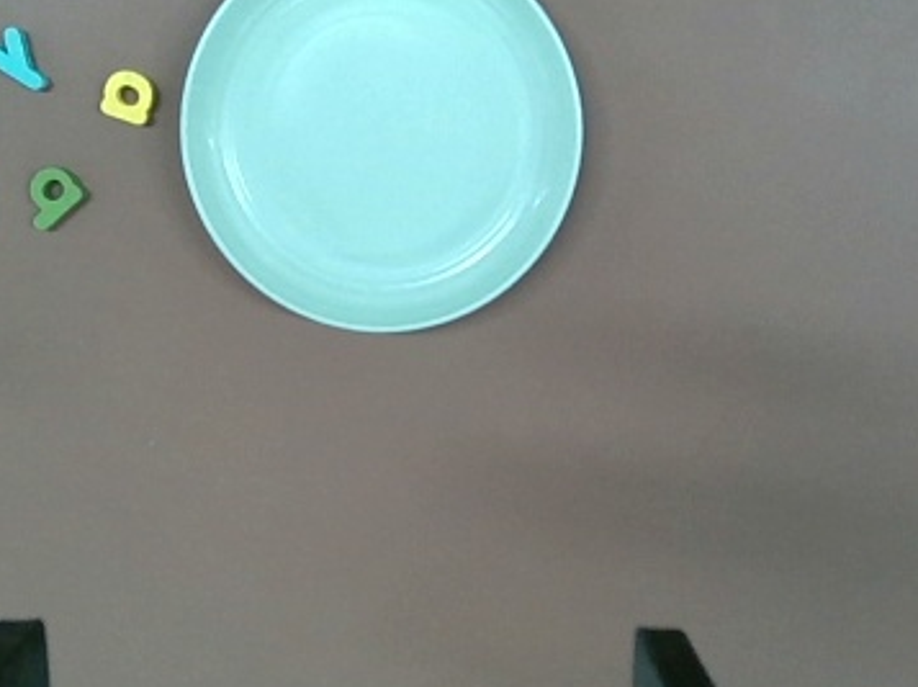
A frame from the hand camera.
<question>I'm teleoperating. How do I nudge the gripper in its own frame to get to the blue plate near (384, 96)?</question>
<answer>Left by 0.2 centimeters, up by 11.6 centimeters, forward by 36.0 centimeters.</answer>
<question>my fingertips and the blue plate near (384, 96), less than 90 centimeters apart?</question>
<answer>Yep.</answer>
